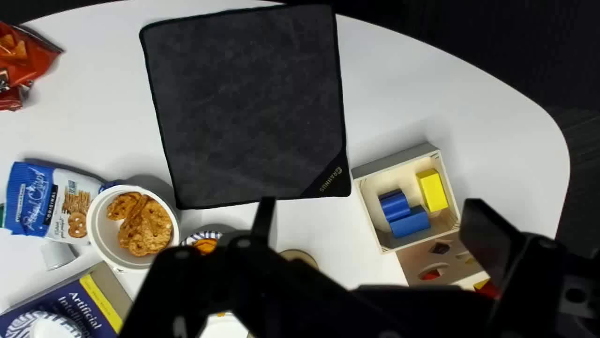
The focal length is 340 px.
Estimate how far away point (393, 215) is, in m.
0.553
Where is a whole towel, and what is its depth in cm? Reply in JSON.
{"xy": [244, 103], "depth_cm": 56.1}
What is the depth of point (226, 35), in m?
0.537
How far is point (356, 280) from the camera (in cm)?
62.9
